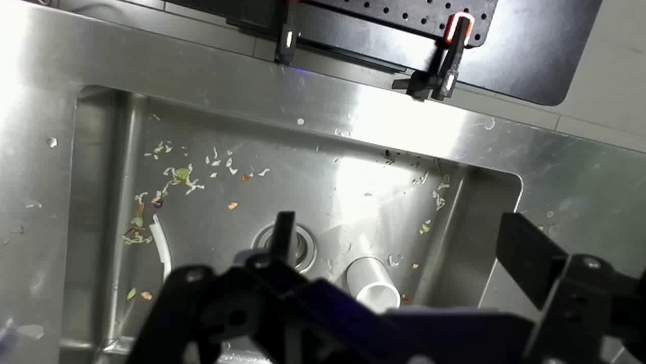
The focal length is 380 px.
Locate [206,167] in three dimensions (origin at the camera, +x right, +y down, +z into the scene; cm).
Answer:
(-20.8, -2.5, 67.1)

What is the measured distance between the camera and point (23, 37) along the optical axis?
0.440m

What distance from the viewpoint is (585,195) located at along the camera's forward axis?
59.0cm

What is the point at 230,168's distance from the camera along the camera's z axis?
0.678 metres

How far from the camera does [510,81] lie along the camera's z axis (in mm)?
570

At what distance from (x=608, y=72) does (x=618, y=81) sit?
4.8 centimetres

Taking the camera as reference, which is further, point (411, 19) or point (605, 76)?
point (605, 76)

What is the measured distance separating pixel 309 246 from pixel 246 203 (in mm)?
150

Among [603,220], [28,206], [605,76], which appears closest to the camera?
[28,206]

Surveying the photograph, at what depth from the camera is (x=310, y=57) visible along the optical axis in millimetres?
630

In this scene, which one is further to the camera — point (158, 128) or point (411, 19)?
point (158, 128)

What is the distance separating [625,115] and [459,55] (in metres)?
0.969

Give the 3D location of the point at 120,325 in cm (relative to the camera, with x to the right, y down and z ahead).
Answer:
(-39.1, 27.8, 72.7)

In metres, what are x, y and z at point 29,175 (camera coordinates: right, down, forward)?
(-0.373, -0.009, 0.481)

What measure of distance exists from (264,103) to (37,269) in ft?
1.267

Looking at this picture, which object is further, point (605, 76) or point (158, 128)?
point (605, 76)

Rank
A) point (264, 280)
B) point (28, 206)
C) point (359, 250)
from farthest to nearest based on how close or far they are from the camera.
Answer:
point (359, 250) → point (28, 206) → point (264, 280)

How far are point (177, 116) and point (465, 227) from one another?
1.812 ft

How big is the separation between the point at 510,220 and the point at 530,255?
19mm

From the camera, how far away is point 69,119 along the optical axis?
47.0 centimetres

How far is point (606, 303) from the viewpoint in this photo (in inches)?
3.52

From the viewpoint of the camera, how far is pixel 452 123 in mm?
533

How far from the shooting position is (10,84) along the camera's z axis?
45.1 cm
